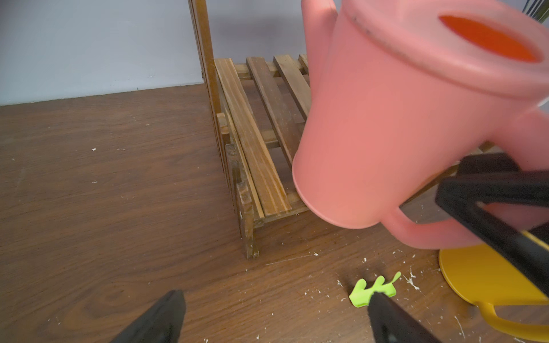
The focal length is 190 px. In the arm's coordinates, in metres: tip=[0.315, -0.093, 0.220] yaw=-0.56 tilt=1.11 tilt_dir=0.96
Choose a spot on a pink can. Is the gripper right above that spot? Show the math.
Pink can: pixel (386, 119)
Going straight down, the gripper lands at: (258, 314)
Error right in the image ≈ 0.040 m
Error up in the image ≈ 0.049 m
Image right, in the arm's axes = (cos(yaw), sin(yaw)) = (cos(-0.56), sin(-0.56)) = (0.847, -0.531)
Image up, in the arm's axes = (-sin(yaw), cos(yaw)) = (0.531, 0.847)
Move = error right × image right + error up × image up = 0.040 × (0.847, -0.531) + 0.049 × (0.531, 0.847) = (0.060, 0.020) m
Target = tip + move = (0.315, -0.093) + (0.060, 0.020) = (0.375, -0.073) m
Length of the move = √(0.060² + 0.020²) = 0.063 m
Lined up (within 0.02 m)? 0.063 ≥ 0.02, so no
